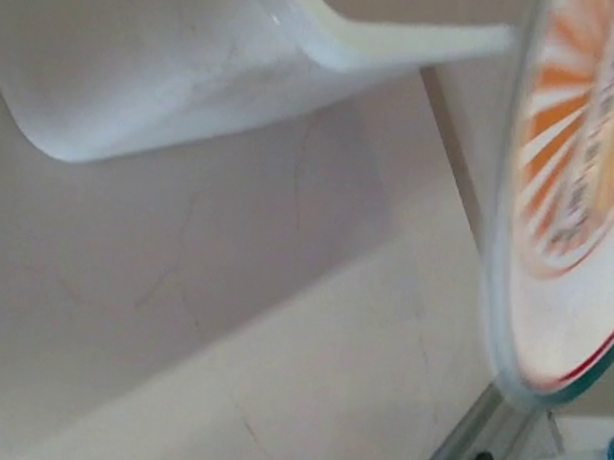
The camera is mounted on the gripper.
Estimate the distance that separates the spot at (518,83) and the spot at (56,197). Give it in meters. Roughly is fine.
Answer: 0.24 m
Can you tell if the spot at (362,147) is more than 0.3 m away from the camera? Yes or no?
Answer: yes
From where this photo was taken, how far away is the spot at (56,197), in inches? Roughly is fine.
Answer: 12 in
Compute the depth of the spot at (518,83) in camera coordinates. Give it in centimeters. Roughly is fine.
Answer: 15 cm
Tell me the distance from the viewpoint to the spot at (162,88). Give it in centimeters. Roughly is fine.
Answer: 25 cm
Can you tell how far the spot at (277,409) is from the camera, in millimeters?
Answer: 397 mm
